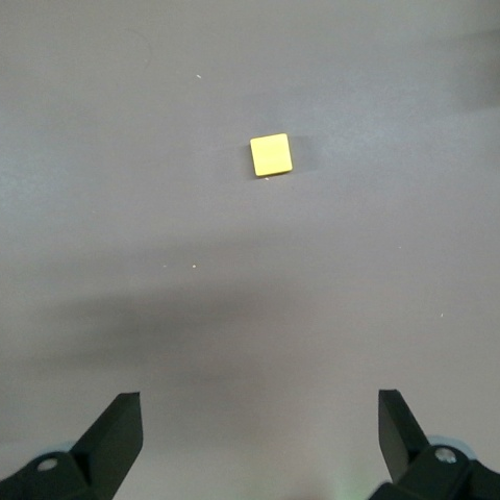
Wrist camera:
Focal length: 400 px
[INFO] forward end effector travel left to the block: 0.398 meters
